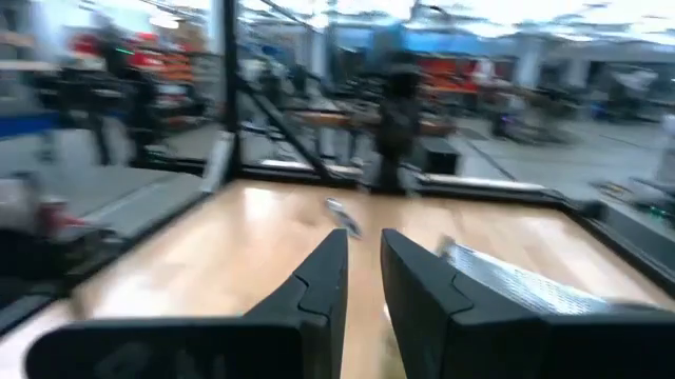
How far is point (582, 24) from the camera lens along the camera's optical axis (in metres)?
4.62

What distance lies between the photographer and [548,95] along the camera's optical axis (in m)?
4.99

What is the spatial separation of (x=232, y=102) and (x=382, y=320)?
0.58m

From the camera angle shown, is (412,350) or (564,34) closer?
(412,350)

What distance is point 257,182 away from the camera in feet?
2.57

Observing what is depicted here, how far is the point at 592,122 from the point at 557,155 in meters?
1.01

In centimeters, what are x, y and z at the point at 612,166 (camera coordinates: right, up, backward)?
(340.0, 25.9, -418.5)

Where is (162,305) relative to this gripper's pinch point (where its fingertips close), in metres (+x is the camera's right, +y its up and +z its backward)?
(-0.199, -0.109, -0.259)

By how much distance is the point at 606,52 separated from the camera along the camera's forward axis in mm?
4659

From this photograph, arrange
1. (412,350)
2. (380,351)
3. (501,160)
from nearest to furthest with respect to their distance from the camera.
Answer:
(412,350)
(380,351)
(501,160)

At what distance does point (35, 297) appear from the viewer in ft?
1.20

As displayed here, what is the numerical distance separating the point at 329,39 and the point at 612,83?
4051 millimetres

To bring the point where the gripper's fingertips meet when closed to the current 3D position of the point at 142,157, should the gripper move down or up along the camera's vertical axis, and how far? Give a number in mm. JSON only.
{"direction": "up", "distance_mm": 94}

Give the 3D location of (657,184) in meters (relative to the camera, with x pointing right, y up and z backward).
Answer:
(3.285, 0.031, -3.475)

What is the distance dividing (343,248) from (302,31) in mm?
4127

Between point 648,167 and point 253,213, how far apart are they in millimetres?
5322

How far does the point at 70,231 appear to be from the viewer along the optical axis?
1.296 ft

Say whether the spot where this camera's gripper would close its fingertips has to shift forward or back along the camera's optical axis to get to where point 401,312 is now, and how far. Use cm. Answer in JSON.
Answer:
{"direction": "back", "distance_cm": 2.5}

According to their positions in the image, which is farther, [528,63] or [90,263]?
[528,63]

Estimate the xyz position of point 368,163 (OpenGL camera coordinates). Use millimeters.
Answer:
(75, 57, -812)

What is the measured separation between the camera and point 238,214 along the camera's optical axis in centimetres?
61.1

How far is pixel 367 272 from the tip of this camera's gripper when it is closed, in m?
0.36

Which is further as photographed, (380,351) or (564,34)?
(564,34)

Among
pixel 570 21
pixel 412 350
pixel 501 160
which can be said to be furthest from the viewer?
pixel 570 21

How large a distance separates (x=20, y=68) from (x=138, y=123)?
3086 mm

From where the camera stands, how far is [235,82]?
0.74 metres

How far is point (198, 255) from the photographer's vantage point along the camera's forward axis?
471mm
